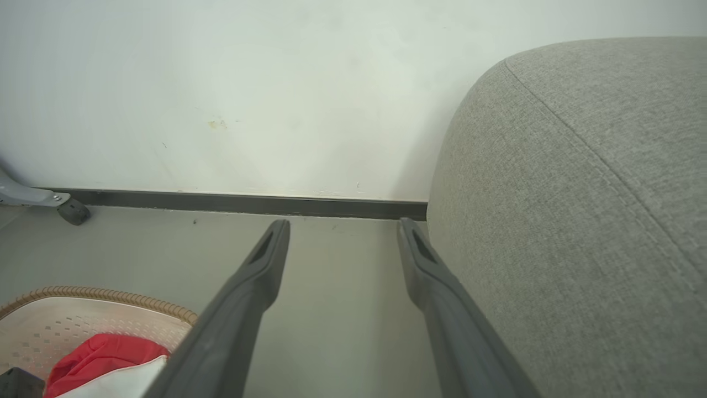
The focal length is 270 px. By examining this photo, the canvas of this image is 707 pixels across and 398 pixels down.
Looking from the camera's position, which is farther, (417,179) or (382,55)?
(417,179)

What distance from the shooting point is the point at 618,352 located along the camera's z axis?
0.092 meters

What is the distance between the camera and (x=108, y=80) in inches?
16.64

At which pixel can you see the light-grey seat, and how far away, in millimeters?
(580, 182), 132 millimeters

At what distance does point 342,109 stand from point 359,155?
8.0 centimetres

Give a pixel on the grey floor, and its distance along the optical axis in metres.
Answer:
(332, 260), 0.488 metres

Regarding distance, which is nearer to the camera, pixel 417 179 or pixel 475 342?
pixel 475 342

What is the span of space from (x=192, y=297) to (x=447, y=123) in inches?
19.37

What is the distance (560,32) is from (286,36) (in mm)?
326

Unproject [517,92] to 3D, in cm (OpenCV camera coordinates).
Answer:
(12.5, -9.8, 21.0)

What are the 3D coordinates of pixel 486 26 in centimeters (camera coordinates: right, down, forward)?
(15.0, -22.2, 31.0)

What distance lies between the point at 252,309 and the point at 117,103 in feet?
1.876

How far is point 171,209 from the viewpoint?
607 millimetres

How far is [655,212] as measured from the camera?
0.102m

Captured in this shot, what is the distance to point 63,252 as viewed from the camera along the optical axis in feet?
1.764

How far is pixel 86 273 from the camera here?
49.8cm

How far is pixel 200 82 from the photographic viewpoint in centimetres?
40.5

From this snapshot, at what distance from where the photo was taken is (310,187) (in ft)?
1.711
